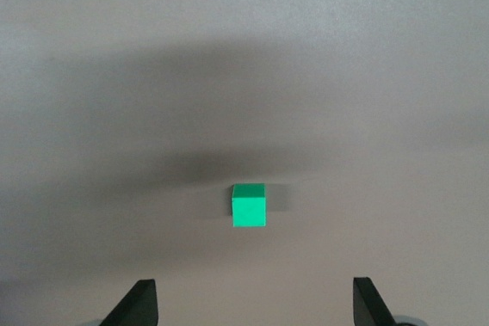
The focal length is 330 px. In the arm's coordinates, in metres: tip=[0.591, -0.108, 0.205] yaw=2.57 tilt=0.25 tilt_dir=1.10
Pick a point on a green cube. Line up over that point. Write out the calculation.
Green cube: pixel (250, 195)
Going straight down, the gripper lands at: (260, 148)
Error right in the picture ≈ -0.012 m
Error up in the picture ≈ -0.043 m
Picture right, in the arm's axes = (cos(yaw), sin(yaw)) = (cos(2.57), sin(2.57)) = (-0.841, 0.541)
Picture up, in the arm's axes = (-sin(yaw), cos(yaw)) = (-0.541, -0.841)
Move = error right · picture right + error up · picture up = -0.012 · (-0.841, 0.541) + (-0.043) · (-0.541, -0.841) = (0.033, 0.030) m
New position = tip + move = (0.591, -0.108) + (0.033, 0.030) = (0.624, -0.078) m
Distance to move = √(0.033² + 0.030²) = 0.045 m
Lined up to begin with (within 0.02 m)? 0.045 ≥ 0.02, so no
